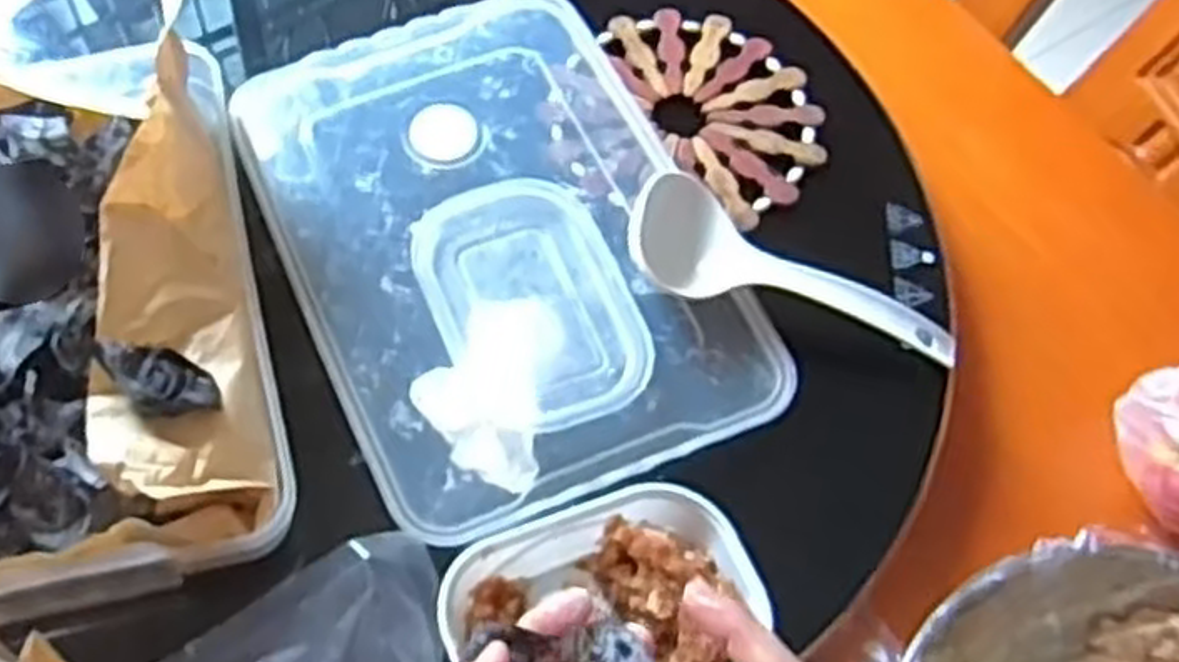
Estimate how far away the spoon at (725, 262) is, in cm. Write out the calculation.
Edges: (645, 184), (951, 368)
Actual size across the line of sight ≈ 20.1 cm
Apparent size = √((951 - 645)² + (368 - 184)²) = 357 px
Focal length ≈ 1140 px
Distance from the camera = focal length × actual size / apparent size = 1140 × 20.1 / 357 = 64.2 cm
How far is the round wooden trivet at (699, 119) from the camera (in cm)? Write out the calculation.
Edges: (617, 15), (797, 201)
Actual size across the line of sight ≈ 16.5 cm
Apparent size = √((797 - 617)² + (201 - 15)²) = 259 px
Distance from the camera = focal length × actual size / apparent size = 1140 × 16.5 / 259 = 72.6 cm
